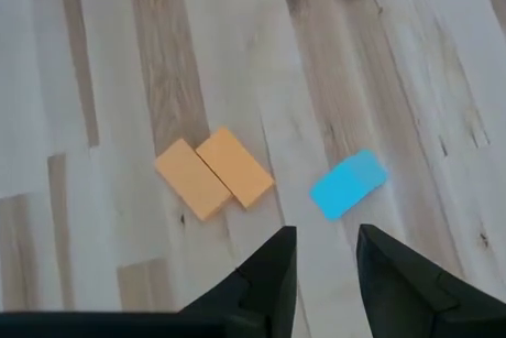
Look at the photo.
Q1. Determine the physical width of the light blue block. Give it in cm. Tell me briefly.
A1. For the light blue block, the width is 3.1 cm.

Q2. How long is the light blue block? Give it in cm. Tell me briefly.
A2. Along its longest axis, the light blue block measures 5.9 cm.

